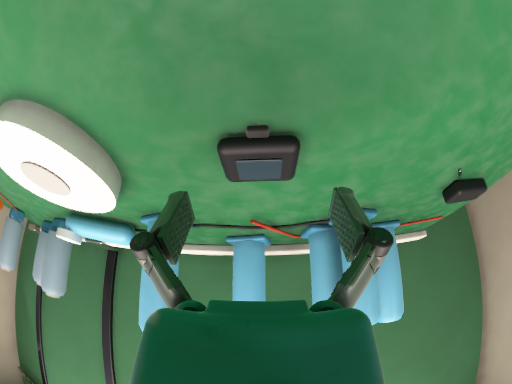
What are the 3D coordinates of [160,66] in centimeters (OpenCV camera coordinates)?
(-7.5, -9.8, 12.5)

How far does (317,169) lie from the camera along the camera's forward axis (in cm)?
26.0

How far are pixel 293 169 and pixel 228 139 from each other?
7.9 cm

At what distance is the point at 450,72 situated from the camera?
10.2cm

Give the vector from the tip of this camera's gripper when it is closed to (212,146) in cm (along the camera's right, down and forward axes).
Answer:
(-5.1, -5.8, 8.2)

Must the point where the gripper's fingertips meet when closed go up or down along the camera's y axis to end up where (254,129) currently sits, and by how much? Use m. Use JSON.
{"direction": "up", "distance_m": 0.067}

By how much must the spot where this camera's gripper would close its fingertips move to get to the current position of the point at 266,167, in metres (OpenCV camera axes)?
(0.008, -0.033, 0.076)

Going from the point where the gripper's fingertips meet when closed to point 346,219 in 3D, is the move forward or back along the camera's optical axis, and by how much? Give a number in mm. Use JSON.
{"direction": "back", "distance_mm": 29}

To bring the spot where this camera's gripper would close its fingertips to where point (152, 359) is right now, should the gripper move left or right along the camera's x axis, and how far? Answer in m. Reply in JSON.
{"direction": "left", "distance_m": 0.031}

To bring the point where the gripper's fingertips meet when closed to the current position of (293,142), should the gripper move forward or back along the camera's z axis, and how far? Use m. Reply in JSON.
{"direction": "forward", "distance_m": 0.055}

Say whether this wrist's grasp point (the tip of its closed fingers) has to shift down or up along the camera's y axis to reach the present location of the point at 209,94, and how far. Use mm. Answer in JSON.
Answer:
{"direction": "up", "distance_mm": 90}

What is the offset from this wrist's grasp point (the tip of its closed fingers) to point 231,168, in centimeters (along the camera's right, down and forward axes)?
(-3.0, -3.3, 8.3)

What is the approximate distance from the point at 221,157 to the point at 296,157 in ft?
0.25

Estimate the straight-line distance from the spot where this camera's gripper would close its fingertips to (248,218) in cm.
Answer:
29.6

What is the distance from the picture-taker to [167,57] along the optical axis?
119mm

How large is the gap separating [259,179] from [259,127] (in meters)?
0.07

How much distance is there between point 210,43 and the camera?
0.11 m

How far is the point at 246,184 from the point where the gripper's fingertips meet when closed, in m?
0.16

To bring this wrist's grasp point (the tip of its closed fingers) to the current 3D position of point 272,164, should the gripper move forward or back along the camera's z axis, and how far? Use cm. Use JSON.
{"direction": "forward", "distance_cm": 7.1}

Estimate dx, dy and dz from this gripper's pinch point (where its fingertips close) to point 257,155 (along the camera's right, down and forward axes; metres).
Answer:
(-0.002, -0.044, 0.063)
